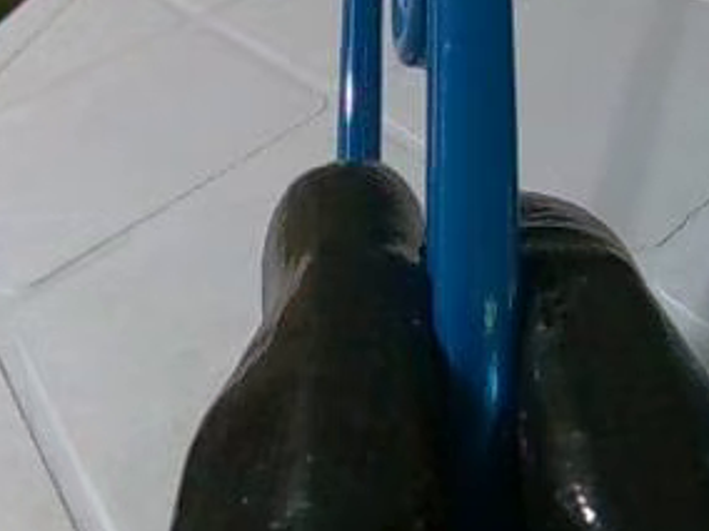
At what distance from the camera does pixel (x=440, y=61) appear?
7.5 centimetres
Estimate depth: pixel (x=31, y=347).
22.8 centimetres
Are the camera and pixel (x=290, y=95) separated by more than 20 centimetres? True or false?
true
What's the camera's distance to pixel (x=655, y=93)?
26.3 centimetres
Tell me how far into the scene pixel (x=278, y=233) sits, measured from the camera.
8.6 centimetres
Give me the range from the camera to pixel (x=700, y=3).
30.1 centimetres
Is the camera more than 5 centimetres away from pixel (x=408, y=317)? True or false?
true
